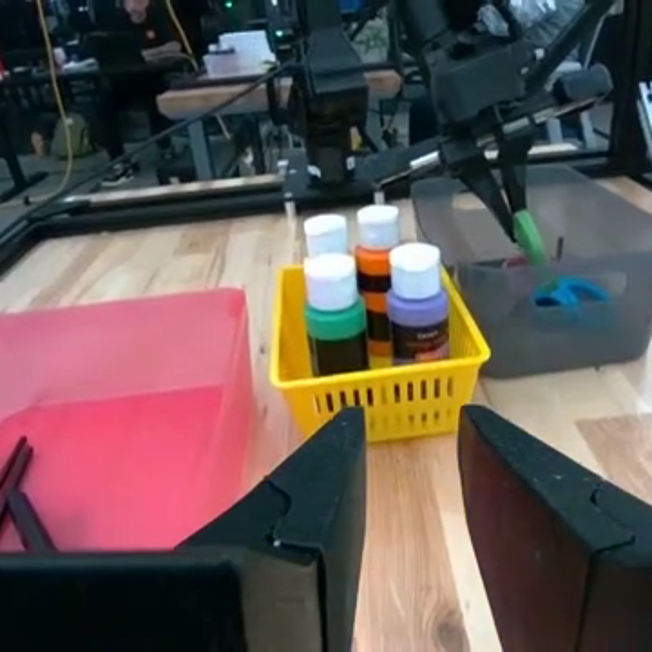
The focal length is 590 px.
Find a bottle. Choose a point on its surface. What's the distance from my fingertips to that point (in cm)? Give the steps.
Where the fingertips would meet: pixel (420, 434), depth ≈ 11.0 cm
Bottle: pixel (417, 301), depth ≈ 31.1 cm
Ahead = object depth - fingertip depth = 31.1 - 11.0 = 20.1 cm
Right of the fingertips ≈ 1.7 cm
Down from the fingertips ≈ -3.5 cm
Distance = √(ahead² + right² + down²) = √(20.1² + 1.7² + (-3.5)²) = 20.5 cm
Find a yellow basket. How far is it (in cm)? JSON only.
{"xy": [412, 397], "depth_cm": 31.3}
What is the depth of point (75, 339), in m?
0.38
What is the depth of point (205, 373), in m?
0.40
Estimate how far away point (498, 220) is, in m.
0.45
